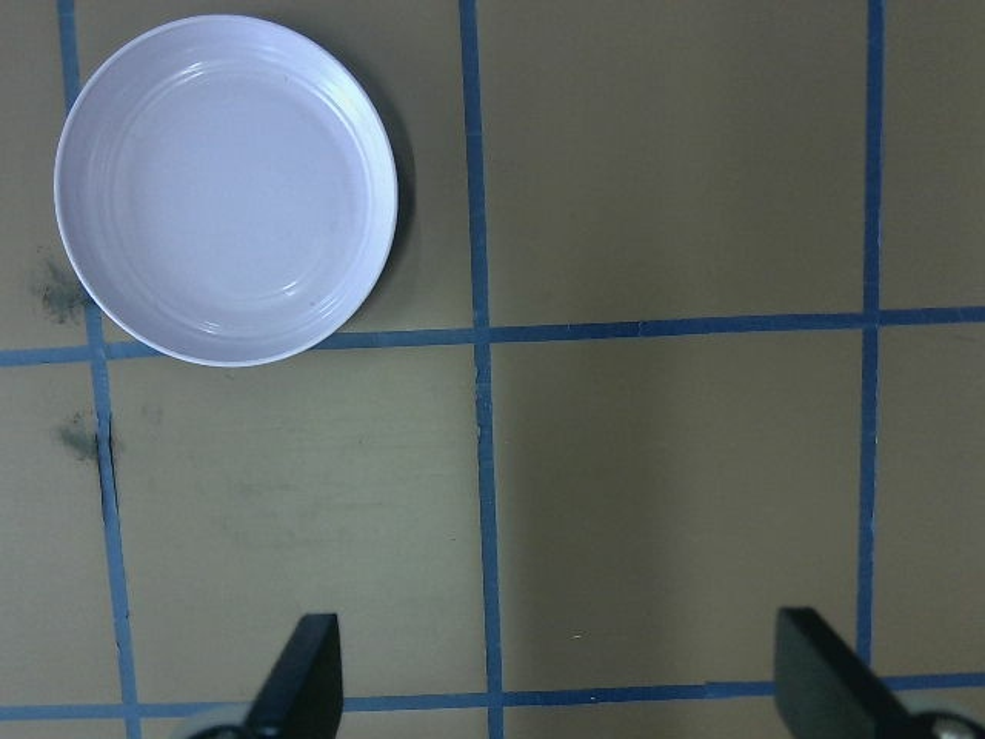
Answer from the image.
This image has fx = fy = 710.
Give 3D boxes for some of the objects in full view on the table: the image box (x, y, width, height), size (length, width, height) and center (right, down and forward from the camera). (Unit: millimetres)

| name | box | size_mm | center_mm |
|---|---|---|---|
| white plate | [54, 15, 343, 351] | [193, 191, 22] | [-154, -102, 421] |

